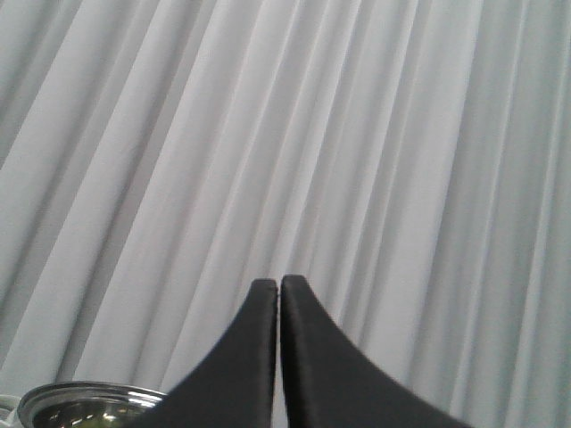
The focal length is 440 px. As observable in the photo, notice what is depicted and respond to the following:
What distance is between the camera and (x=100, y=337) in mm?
771

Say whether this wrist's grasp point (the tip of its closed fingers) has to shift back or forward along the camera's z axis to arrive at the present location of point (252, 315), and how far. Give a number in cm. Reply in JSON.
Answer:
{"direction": "back", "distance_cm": 2.7}

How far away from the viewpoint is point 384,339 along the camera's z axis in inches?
33.70

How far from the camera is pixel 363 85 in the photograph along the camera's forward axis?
92.6 centimetres

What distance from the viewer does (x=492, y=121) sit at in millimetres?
958

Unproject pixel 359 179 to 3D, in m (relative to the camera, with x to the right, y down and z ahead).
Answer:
(0.173, -0.031, 0.903)

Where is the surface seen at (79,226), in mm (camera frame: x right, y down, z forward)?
(-351, 56, 800)

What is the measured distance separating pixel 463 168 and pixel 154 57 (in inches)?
26.69

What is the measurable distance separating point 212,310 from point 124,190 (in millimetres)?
283

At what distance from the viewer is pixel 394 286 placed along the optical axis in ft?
2.887

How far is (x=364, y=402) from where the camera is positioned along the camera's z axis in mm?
64

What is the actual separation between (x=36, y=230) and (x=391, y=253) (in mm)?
682

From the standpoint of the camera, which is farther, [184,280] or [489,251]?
[489,251]

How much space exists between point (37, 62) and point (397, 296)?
32.96 inches

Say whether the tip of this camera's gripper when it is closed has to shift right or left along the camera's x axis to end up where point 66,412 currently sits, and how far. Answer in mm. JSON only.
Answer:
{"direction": "left", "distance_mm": 226}

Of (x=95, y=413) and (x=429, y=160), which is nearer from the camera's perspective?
(x=95, y=413)

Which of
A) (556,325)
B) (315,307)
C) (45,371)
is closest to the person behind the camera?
(315,307)

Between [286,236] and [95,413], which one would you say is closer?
[95,413]

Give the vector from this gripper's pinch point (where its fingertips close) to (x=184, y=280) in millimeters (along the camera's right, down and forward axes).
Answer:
(-171, 131, 712)

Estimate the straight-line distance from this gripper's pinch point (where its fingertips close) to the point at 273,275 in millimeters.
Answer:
732

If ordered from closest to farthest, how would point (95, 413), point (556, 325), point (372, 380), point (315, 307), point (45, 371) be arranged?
point (372, 380)
point (315, 307)
point (95, 413)
point (45, 371)
point (556, 325)

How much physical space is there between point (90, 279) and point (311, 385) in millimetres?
823

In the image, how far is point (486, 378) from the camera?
89.8cm

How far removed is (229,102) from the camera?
36.15 inches

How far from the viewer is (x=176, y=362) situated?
785 millimetres

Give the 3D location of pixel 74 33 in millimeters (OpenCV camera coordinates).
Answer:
(-384, -309, 851)

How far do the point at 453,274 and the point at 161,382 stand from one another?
1.994 feet
